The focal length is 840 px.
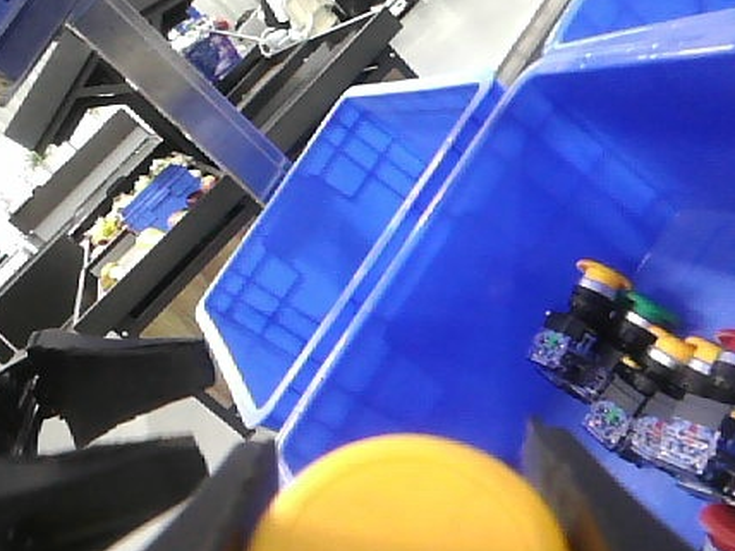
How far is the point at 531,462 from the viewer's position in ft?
0.350

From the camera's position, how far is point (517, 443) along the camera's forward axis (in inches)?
23.77

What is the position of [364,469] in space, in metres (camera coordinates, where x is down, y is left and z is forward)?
(0.023, 0.000, 0.101)

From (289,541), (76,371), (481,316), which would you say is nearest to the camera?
(289,541)

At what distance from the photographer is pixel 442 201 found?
0.560 m

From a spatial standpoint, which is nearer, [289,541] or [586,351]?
[289,541]

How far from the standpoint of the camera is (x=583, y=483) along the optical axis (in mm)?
94

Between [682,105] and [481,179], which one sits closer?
[682,105]

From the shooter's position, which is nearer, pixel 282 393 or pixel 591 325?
pixel 591 325

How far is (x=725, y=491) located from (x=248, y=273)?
2.266 ft

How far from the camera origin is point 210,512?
92 mm

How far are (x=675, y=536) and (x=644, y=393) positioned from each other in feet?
1.434

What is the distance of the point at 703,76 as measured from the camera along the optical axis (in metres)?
0.420

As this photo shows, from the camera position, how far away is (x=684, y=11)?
590mm

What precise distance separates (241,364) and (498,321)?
28.8 centimetres

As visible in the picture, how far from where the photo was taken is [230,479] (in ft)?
0.325

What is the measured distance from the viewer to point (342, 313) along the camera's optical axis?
610 millimetres

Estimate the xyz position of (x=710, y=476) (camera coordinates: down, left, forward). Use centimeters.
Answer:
(9.6, -16.3, 40.3)

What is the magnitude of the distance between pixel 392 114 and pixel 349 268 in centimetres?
21.3

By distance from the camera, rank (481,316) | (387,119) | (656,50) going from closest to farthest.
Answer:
(656,50) < (481,316) < (387,119)

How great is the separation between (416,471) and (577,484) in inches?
0.72

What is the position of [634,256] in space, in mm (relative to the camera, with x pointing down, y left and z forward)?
(-14, -193, 608)
